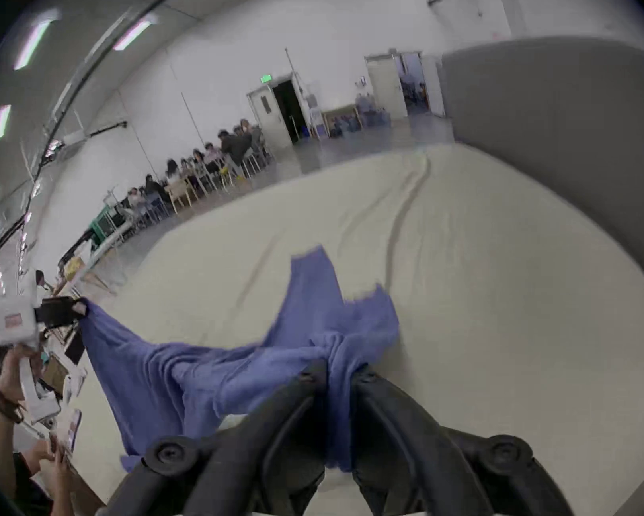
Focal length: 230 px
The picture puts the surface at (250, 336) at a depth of 1.4 feet.
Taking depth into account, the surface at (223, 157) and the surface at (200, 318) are 16.3 feet apart.
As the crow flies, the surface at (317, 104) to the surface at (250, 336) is 23.1 feet.
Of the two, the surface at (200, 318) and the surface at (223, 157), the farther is the surface at (223, 157).
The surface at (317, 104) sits 18.7 feet from the camera.
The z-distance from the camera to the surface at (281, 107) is 19.3 feet.
